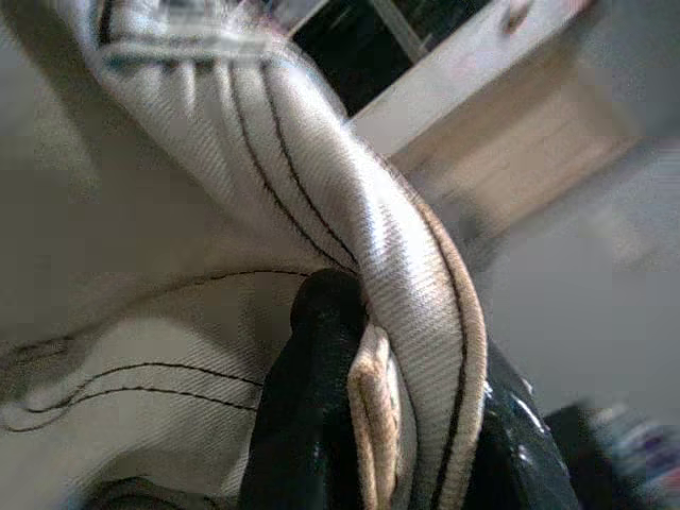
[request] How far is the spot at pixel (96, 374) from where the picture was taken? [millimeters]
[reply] 114 mm or so.
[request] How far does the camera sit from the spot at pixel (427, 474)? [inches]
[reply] Somewhere near 2.3 in.
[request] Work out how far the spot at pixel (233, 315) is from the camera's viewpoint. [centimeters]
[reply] Looks like 10.2 cm.
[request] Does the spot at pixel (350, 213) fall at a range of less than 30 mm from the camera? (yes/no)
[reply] no
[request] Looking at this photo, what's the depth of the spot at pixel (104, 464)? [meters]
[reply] That's 0.105 m.
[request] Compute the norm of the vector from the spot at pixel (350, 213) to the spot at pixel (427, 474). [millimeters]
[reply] I'd say 40 mm.
